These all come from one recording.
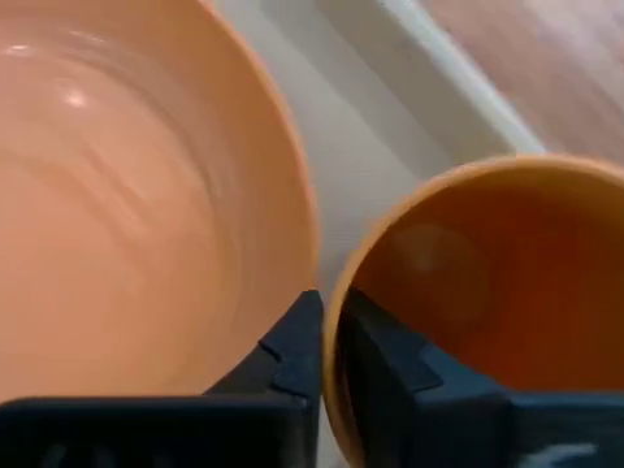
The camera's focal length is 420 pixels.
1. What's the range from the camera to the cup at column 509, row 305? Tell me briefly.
About 138mm from the camera.
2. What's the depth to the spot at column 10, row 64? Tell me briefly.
About 169mm from the camera.
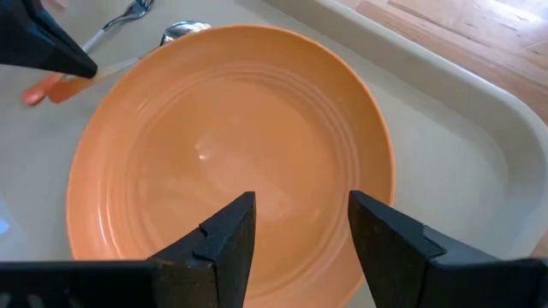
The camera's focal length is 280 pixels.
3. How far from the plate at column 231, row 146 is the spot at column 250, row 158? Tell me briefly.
approx 20mm
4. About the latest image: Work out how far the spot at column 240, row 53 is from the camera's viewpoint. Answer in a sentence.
The camera is 249mm from the spot at column 240, row 53.
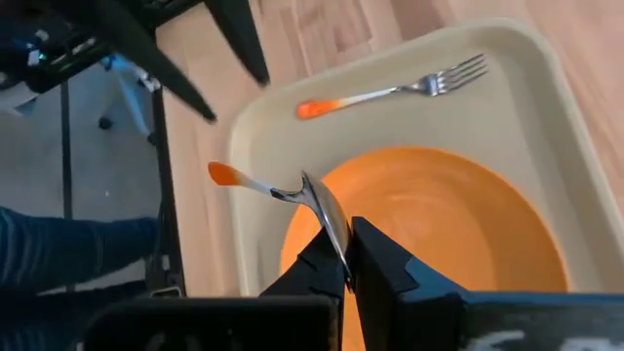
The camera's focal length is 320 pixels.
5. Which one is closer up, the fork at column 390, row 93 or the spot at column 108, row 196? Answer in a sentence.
The fork at column 390, row 93 is the nearer one.
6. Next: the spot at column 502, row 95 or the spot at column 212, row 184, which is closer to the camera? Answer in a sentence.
Pretty sure it's the spot at column 502, row 95.
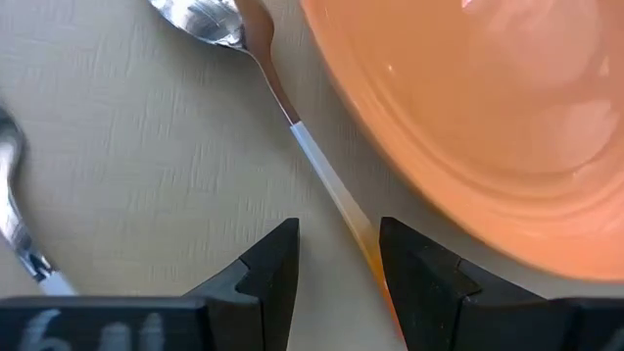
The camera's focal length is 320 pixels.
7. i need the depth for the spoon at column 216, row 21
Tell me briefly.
Looks like 100mm.
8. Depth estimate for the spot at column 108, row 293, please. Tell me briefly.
93mm or so.
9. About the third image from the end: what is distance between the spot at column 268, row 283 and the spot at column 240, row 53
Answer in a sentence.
They're about 193mm apart.
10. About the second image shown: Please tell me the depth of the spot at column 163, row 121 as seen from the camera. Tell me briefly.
Approximately 256mm.
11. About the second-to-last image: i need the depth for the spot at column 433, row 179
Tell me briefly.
Approximately 309mm.
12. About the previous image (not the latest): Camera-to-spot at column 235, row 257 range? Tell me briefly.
Looks like 388mm.
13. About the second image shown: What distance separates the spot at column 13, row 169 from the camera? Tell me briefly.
274mm from the camera.
